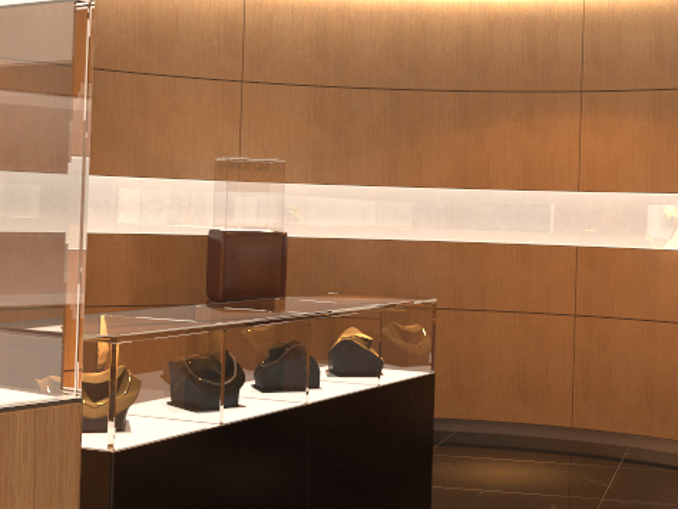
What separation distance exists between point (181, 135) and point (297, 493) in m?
4.66

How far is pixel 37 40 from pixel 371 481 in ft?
15.7

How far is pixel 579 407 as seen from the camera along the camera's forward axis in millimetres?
9311

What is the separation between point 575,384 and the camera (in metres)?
9.33

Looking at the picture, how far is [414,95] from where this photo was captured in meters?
9.68

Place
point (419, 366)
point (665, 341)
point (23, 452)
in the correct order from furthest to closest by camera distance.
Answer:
point (665, 341)
point (419, 366)
point (23, 452)

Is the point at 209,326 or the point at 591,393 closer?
the point at 209,326

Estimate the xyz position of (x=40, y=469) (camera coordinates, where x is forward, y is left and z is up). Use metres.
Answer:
(1.28, 0.28, -0.21)

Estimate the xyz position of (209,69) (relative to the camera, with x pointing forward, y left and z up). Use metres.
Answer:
(9.50, 0.94, 1.37)

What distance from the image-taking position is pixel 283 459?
204 inches

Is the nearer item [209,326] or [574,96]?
[209,326]

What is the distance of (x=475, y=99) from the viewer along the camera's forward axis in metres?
9.58

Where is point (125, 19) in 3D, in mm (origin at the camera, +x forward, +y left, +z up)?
(9221, 1507, 1675)

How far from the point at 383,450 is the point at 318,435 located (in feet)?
2.07

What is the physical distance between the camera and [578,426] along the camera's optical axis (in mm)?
9319

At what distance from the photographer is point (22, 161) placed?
1.25 meters

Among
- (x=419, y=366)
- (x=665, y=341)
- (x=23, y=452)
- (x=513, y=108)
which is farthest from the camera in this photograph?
(x=513, y=108)

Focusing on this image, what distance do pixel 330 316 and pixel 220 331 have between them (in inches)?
32.4

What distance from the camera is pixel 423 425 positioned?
6.34 m

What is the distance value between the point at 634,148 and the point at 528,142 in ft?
2.74

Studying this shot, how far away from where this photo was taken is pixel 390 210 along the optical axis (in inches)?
383

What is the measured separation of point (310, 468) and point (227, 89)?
4.74 meters

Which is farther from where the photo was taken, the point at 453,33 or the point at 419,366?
the point at 453,33
